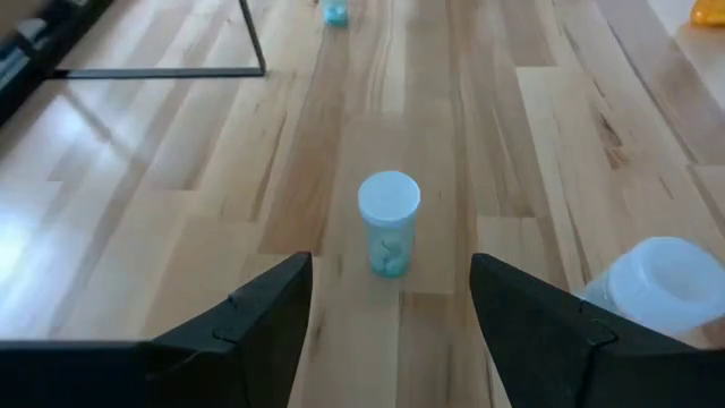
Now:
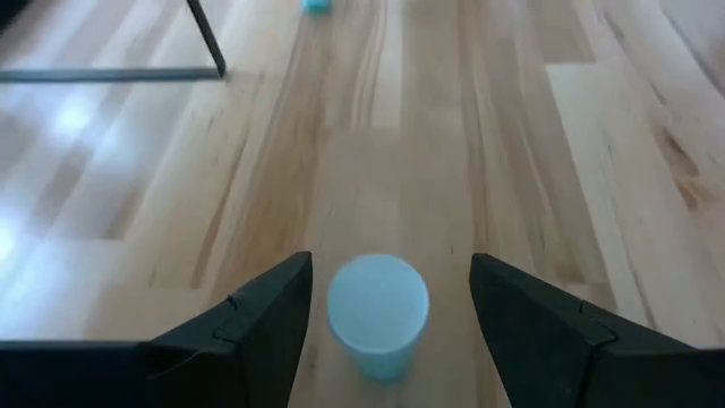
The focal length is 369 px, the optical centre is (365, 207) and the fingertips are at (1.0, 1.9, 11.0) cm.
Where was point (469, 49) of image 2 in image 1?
[457, 55]
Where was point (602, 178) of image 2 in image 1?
[551, 148]
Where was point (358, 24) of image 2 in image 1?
[370, 35]
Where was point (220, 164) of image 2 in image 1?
[266, 138]
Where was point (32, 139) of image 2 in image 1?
[117, 121]
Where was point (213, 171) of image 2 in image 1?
[261, 143]
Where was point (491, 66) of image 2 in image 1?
[473, 68]
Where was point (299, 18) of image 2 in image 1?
[322, 30]
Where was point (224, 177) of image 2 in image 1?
[270, 146]
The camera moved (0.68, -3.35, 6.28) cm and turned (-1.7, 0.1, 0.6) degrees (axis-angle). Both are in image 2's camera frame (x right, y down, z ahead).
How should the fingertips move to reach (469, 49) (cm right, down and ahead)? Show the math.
Same point in image 1: (457, 55)
Lens distortion: small
With the camera's turn undone = (457, 55) rotated by (1.7, -0.1, -0.6) degrees = (456, 41)
Parallax in x = 456 - 469 = -13 px
Pixels from centre = 456 - 365 = 91 px
Depth = (focal length * move right - pixels from centre * move ahead) / parallax = (369 * 0.68 - 91 * 6.28) / (-13) = (250.92 - 571.48) / (-13) = -320.56 / (-13) = 24.7 cm
Right of the camera = (x - centre x) * depth / focal length = (469 - 365) * 24.7 / 369 = 7.0 cm
Down from the camera = (y - centre y) * depth / focal length = (49 - 207) * 24.7 / 369 = -10.6 cm
Offset = (right, down, depth) - fingertips = (7.0, -10.6, 24.7) - (1.0, 1.9, 11.0) = (6.0, -12.5, 13.7) cm
Between the fingers? no
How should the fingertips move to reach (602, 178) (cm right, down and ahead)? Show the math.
Same point in image 1: (551, 148)
Lens distortion: small
With the camera's turn undone = (551, 148) rotated by (1.7, -0.1, -0.6) degrees = (550, 135)
Parallax in x = 550 - 602 = -52 px
Pixels from centre = 550 - 365 = 185 px
Depth = (focal length * move right - pixels from centre * move ahead) / parallax = (369 * 0.68 - 185 * 6.28) / (-52) = (250.92 - 1161.8) / (-52) = -910.88 / (-52) = 17.5 cm
Right of the camera ≈ 11.4 cm
Down from the camera ≈ -1.4 cm
Offset = (right, down, depth) - fingertips = (11.4, -1.4, 17.5) - (1.0, 1.9, 11.0) = (10.4, -3.3, 6.5) cm
Between the fingers? no
